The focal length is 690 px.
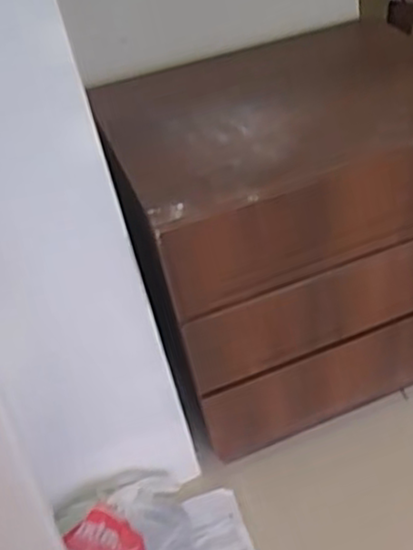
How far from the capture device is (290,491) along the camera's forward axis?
1526 millimetres

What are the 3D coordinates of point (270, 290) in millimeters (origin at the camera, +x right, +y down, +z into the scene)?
(121, 30, 1278)

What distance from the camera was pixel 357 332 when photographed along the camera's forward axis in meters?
1.417

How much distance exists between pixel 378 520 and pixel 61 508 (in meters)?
0.672

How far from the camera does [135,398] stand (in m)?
1.467

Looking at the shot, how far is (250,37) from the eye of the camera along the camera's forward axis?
166.6cm

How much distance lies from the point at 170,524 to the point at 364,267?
0.670 metres

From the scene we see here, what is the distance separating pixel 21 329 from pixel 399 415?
869 millimetres

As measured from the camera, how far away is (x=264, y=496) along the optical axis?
5.015 ft

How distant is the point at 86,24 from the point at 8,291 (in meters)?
0.695

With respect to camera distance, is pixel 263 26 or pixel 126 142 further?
pixel 263 26

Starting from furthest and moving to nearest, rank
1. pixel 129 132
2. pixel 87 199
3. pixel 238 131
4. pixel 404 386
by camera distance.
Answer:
1. pixel 404 386
2. pixel 129 132
3. pixel 238 131
4. pixel 87 199

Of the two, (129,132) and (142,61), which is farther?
(142,61)

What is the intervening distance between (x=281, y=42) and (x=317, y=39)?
0.300 feet

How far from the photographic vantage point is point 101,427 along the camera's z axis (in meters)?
1.485

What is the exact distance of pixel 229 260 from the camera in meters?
1.201

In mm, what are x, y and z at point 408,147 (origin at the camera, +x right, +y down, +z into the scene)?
(338, -215, 1128)

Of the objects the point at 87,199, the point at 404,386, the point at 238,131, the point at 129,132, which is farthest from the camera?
the point at 404,386

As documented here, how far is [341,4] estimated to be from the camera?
157.6 cm

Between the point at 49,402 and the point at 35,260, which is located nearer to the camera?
the point at 35,260

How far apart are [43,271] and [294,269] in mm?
449

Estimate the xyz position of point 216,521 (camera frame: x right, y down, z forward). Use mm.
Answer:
(23, 529, 1485)

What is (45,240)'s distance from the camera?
1214 mm
